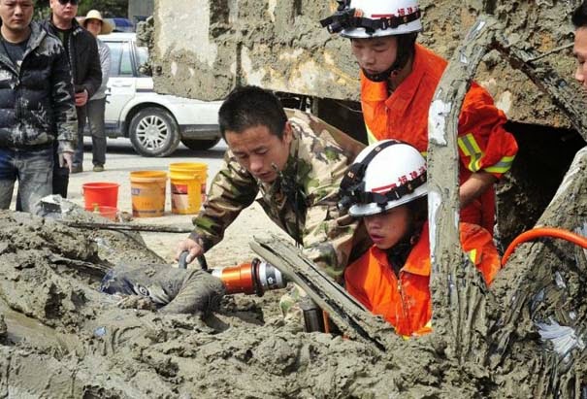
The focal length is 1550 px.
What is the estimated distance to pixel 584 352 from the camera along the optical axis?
479 cm

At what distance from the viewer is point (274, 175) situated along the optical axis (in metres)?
6.72

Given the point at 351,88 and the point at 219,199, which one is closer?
the point at 219,199

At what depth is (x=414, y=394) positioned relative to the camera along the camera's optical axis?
4300 mm

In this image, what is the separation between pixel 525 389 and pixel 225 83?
720 centimetres

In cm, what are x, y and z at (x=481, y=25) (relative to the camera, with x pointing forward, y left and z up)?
(539, -66, 61)

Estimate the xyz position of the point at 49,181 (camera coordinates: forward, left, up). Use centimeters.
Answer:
(1020, 160, 12)

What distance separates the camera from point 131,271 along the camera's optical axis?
6822 mm

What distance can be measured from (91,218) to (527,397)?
165 inches

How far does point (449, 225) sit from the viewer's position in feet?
15.1

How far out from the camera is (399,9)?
6697 mm

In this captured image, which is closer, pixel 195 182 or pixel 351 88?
pixel 351 88

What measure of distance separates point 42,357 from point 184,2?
7821 millimetres

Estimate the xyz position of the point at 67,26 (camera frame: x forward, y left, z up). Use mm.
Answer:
(14870, 2172, 1659)

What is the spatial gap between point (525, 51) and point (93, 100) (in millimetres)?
14810

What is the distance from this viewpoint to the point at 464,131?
21.3ft

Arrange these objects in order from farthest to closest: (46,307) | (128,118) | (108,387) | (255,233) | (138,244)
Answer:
(128,118)
(255,233)
(138,244)
(46,307)
(108,387)

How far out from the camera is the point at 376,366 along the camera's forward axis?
4461 mm

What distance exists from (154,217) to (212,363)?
10678 mm

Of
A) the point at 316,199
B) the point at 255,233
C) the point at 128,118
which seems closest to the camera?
the point at 316,199

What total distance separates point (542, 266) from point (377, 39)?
212cm

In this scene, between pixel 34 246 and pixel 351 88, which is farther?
pixel 351 88

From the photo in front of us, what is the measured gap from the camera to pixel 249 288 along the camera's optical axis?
7.32 meters
